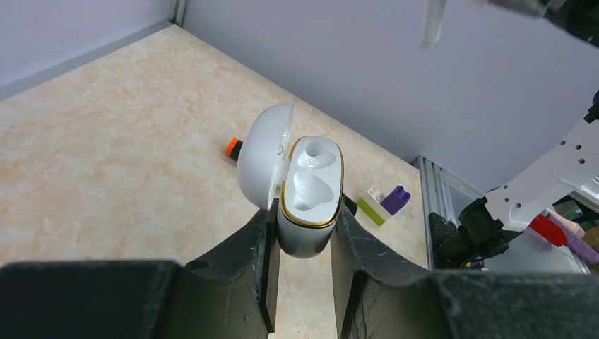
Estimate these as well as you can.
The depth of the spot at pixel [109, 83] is 19.8 inches.
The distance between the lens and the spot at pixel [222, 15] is 29.1 inches.
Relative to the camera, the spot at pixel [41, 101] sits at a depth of 16.7 inches.
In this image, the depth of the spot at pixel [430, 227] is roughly 25.6 inches.
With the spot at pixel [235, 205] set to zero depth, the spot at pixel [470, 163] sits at 14.8 inches.
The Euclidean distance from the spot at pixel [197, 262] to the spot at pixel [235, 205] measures 15.6 inches.
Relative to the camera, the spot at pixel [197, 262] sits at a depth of 3.0 inches.
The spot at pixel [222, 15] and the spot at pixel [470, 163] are 29.8 inches apart.
